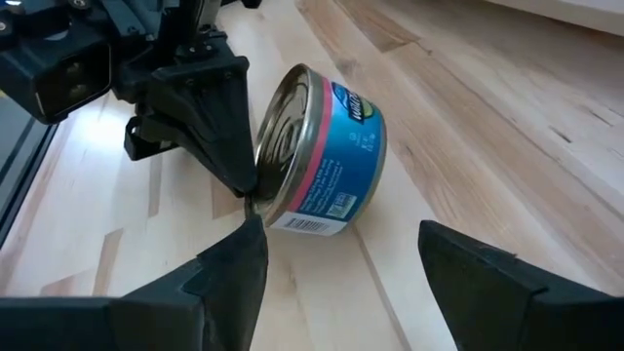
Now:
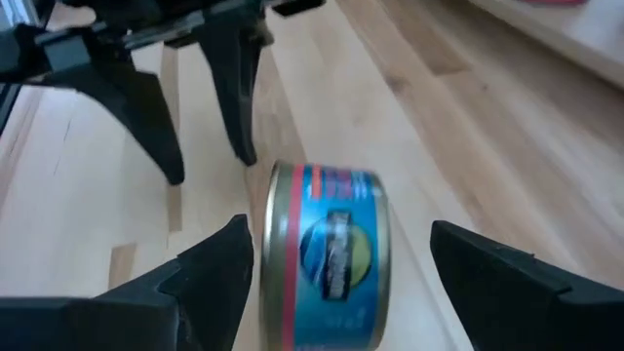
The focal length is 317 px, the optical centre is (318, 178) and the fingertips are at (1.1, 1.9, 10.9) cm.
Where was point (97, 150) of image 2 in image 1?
[102, 166]
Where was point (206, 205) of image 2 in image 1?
[178, 193]
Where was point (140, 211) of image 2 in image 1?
[128, 205]
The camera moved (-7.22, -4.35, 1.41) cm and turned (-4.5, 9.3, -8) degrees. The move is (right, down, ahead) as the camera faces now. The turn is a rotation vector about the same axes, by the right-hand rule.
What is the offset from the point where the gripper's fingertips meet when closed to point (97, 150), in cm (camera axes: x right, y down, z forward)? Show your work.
Match in image 1: (102, 166)
Lens distortion: small
Without the rotation = (102, 166) rotated by (4.5, -9.3, 8) degrees = (20, 99)
Shift in x = 20 − 97 = -77 px
Pixels from centre = 20 − 318 = -298 px
Depth = (focal length × move right − pixels from centre × move ahead) ÷ shift = (317 × (-7.22) − (-298) × 1.41) ÷ (-77) = (-2288.74 − (-420.18)) ÷ (-77) = -1868.56 ÷ (-77) = 24.3 cm
Right of the camera ≈ -17.2 cm
Down from the camera ≈ -2.2 cm
Offset = (right, down, depth) − fingertips = (-17.2, -2.2, 24.3) − (1.1, 1.9, 10.9) = (-18.3, -4.1, 13.4) cm
Between the fingers? no
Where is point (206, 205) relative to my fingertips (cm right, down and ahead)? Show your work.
Match in image 1: (178, 193)
Lens distortion: small
Without the rotation = (178, 193) rotated by (4.5, -9.3, 8) degrees = (112, 143)
Shift in x = 112 − 206 = -94 px
Pixels from centre = 112 − 318 = -206 px
Depth = (focal length × move right − pixels from centre × move ahead) ÷ shift = (317 × (-7.22) − (-206) × 1.41) ÷ (-94) = (-2288.74 − (-290.46)) ÷ (-94) = -1998.28 ÷ (-94) = 21.3 cm
Right of the camera = (x − centre x) × depth ÷ focal length = (206 − 318) × 21.3 ÷ 317 = -7.5 cm
Down from the camera = (y − centre y) × depth ÷ focal length = (205 − 178) × 21.3 ÷ 317 = 1.8 cm
Offset = (right, down, depth) − fingertips = (-7.5, 1.8, 21.3) − (1.1, 1.9, 10.9) = (-8.6, -0.1, 10.4) cm
Between the fingers? no
